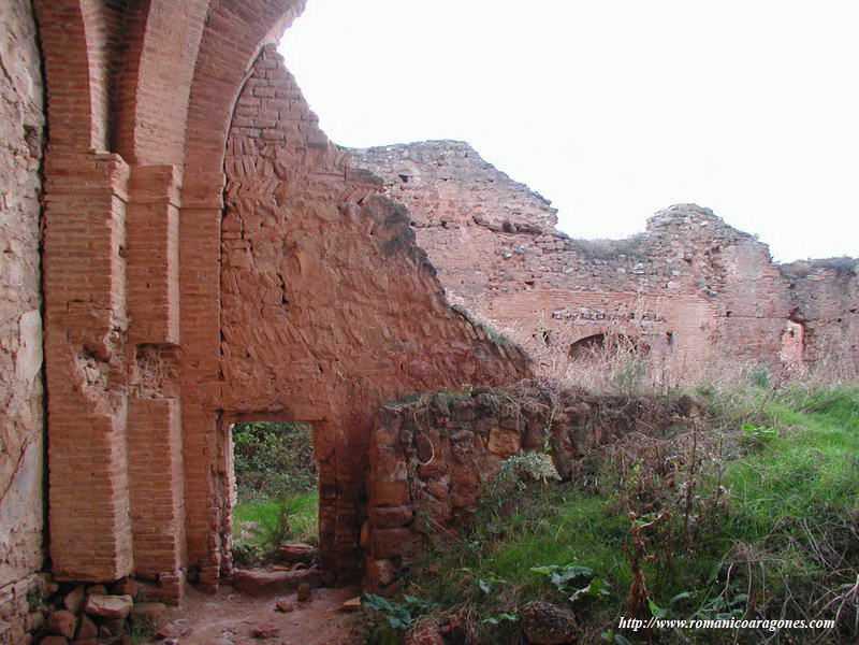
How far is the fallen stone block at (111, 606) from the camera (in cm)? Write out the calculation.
Edge pixels: (84, 604), (133, 606)
Physical size ≈ 38.1 cm
Size in pixels = √((133 − 84)² + (606 − 604)²) = 49 px
Focal length ≈ 640 px
Distance from the camera = focal length × physical size / size in pixels = 640 × 38.1 / 49 = 497.6 cm
